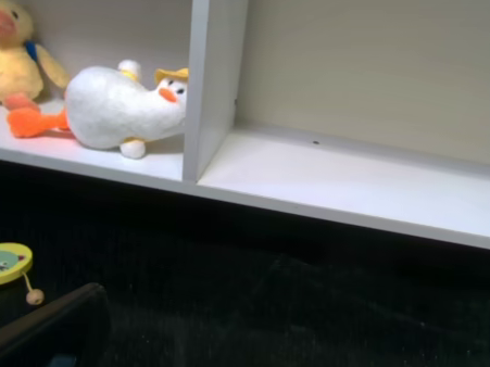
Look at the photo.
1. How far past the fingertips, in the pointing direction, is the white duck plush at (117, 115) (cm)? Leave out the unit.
23
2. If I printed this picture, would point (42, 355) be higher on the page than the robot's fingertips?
no
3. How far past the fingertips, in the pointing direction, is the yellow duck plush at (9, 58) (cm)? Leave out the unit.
32
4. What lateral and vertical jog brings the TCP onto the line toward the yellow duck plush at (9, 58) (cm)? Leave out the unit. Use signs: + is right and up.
-30, +1
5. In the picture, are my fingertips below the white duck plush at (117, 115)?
yes
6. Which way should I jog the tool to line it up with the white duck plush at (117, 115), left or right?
left
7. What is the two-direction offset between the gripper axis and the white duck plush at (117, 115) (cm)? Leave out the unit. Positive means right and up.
-15, -2
